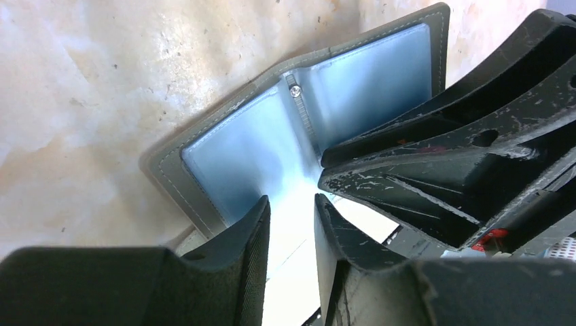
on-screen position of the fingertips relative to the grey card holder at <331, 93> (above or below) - below
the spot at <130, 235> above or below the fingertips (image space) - below
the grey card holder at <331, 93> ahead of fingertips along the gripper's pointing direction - 4.2 cm
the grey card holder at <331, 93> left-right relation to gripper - right
